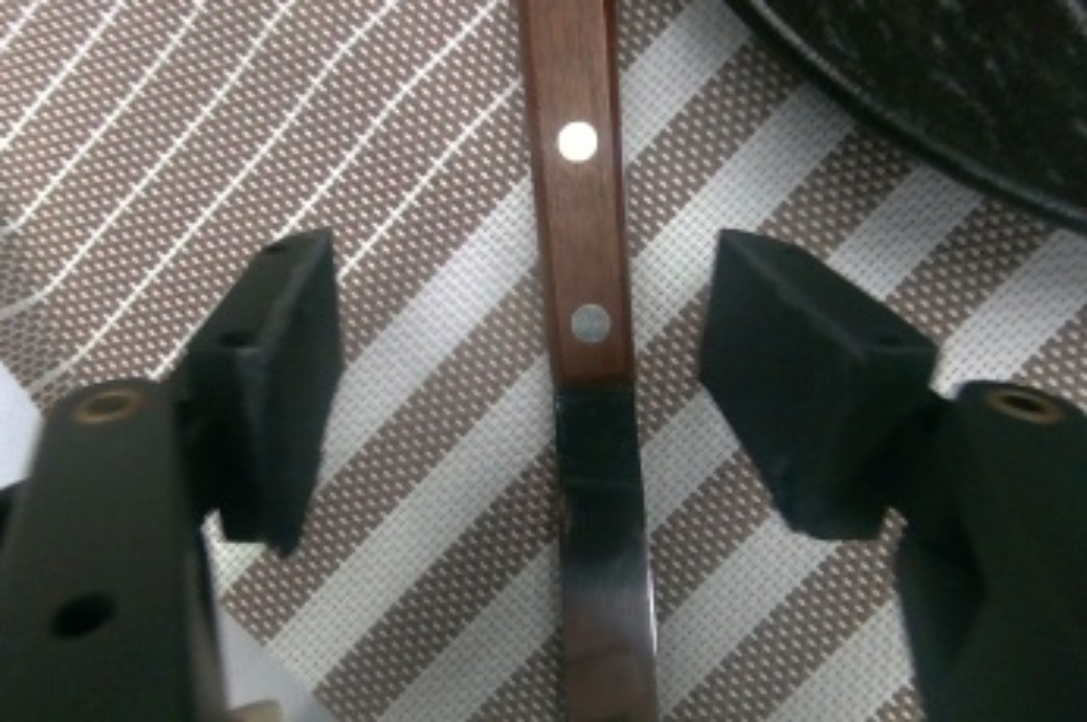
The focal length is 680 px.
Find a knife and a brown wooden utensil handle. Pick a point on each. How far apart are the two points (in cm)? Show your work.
Knife: pixel (604, 331), depth ~ 10.8 cm
Brown wooden utensil handle: pixel (567, 1), depth ~ 10.4 cm
Difference in the image plane ~ 5.1 cm
Depth difference = 10.8 - 10.4 = 0.4 cm
Total distance = sqrt(difference in the image plane**2 + depth difference**2) = sqrt(5.1**2 + 0.4**2) = 5.1 cm
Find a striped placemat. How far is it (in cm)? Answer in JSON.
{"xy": [89, 127], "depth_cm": 12.1}
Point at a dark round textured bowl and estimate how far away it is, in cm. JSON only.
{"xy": [981, 58], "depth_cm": 9.0}
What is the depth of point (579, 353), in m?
0.109
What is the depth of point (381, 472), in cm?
11.6
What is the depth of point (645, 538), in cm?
10.7
